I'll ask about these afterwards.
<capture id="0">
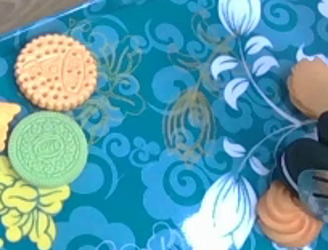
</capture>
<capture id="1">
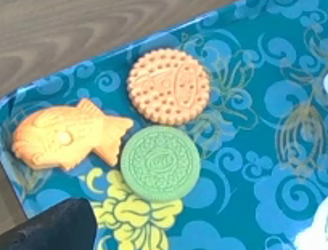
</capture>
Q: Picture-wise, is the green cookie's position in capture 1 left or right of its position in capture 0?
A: right
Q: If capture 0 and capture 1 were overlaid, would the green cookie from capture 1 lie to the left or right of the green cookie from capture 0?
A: right
